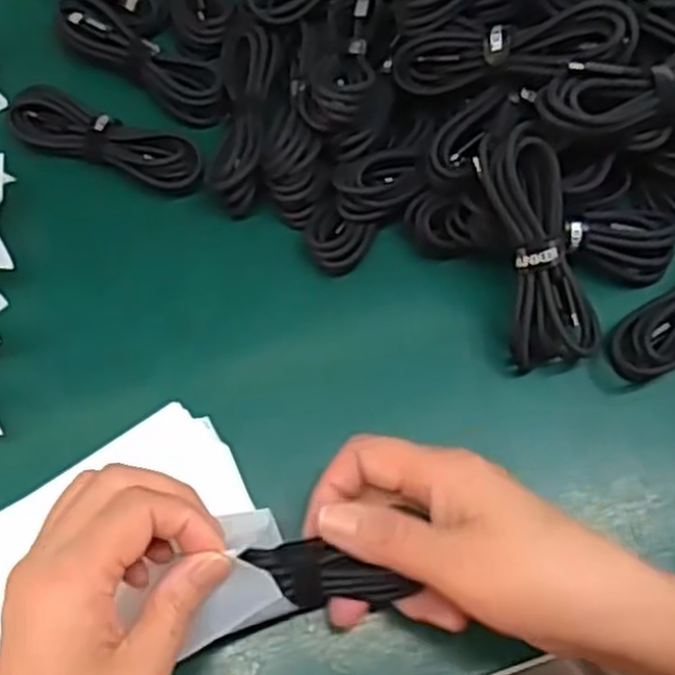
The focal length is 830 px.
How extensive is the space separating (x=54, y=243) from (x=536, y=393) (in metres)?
0.262

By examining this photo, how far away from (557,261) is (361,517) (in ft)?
0.524

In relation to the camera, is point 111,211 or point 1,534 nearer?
point 1,534

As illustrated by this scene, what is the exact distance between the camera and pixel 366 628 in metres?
0.373

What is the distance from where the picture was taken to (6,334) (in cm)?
41.3

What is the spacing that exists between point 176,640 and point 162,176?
246mm

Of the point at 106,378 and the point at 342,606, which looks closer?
the point at 342,606

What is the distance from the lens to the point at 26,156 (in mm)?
443

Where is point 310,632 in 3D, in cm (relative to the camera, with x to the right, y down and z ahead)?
(-1.3, 13.3, 37.0)

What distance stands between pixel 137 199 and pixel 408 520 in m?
0.234

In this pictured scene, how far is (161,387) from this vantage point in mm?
412

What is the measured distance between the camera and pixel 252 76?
44.4cm

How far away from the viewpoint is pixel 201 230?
438 millimetres

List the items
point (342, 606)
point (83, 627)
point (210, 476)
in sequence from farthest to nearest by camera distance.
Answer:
point (210, 476) → point (342, 606) → point (83, 627)

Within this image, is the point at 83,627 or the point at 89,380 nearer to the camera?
the point at 83,627

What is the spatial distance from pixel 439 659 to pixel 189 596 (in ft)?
0.410

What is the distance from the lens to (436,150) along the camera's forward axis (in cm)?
41.0

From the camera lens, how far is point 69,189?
1.449 ft

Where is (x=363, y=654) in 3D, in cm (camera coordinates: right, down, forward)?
(1.1, 14.1, 36.8)

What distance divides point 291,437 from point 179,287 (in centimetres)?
9.8

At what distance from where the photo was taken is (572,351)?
15.73 inches

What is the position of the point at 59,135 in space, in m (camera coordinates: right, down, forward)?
(-0.153, -0.111, 0.442)

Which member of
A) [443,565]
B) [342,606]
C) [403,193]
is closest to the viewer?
[443,565]
